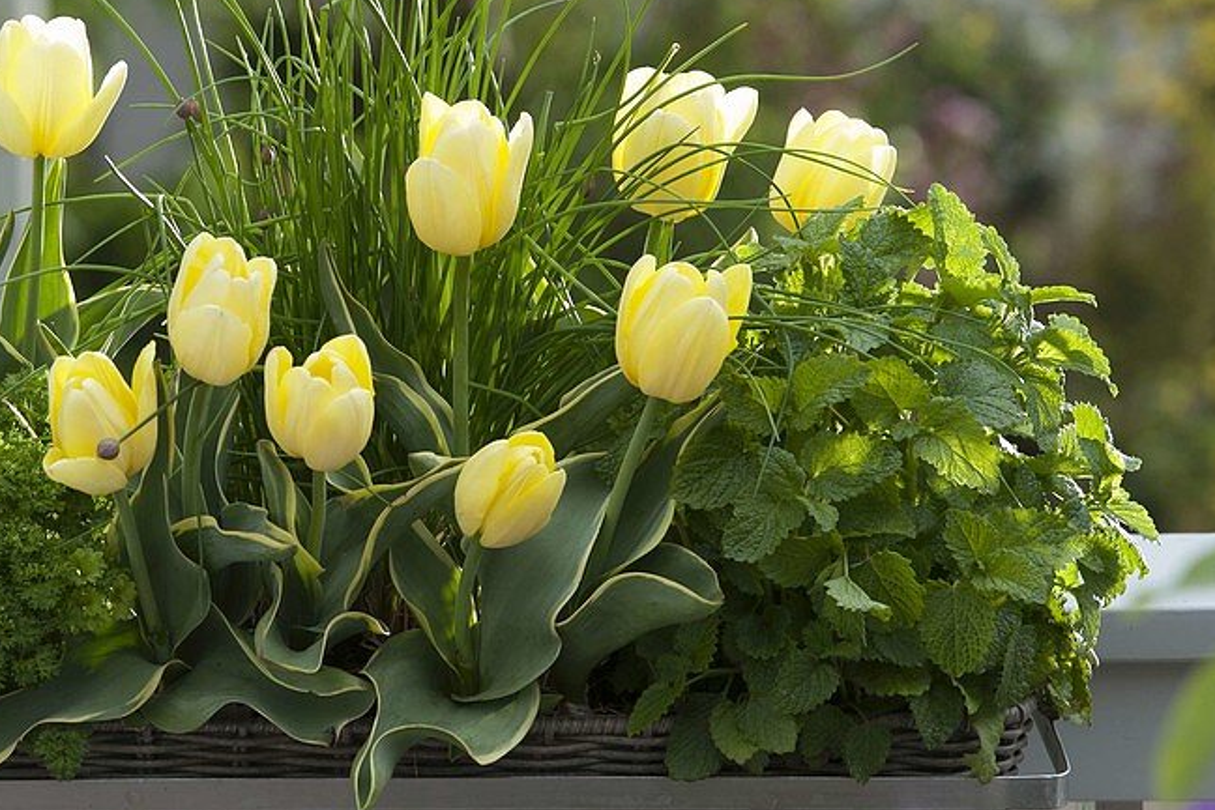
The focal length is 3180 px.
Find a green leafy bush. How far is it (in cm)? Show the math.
Position in the image: (895, 504)
Edge pixels: (813, 760), (981, 229)
Size in pixels = sqrt((981 - 813)^2 + (760 - 229)^2) = 557 px
True size ≈ 27.8 cm
Depth = focal length * true size / size in pixels = 3180 * 27.8 / 557 = 158.7 cm
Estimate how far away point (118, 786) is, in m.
1.61
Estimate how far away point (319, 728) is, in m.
1.56
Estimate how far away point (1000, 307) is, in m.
1.63
